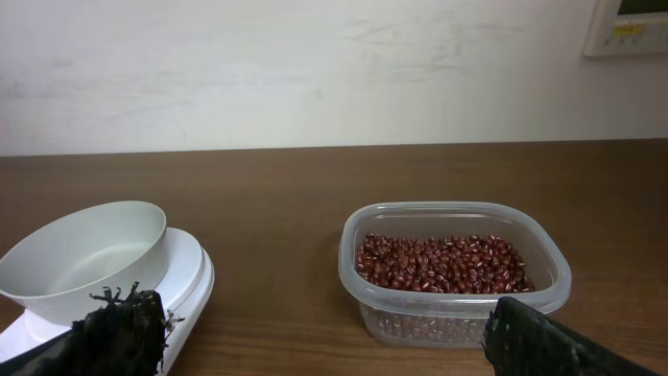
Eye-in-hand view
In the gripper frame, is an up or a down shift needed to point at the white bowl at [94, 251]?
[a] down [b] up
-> a
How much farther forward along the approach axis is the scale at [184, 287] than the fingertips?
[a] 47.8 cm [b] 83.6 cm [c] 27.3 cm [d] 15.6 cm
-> d
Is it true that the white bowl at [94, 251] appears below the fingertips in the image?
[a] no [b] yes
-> a
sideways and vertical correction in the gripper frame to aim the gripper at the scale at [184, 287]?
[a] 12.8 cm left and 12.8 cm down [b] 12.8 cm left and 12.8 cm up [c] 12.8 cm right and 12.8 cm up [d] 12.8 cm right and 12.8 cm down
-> a
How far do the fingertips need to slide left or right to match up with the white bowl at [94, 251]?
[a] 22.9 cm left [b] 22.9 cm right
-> a
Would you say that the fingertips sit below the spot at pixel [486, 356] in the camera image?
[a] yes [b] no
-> b
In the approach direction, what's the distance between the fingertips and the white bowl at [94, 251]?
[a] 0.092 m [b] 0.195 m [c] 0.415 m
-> b
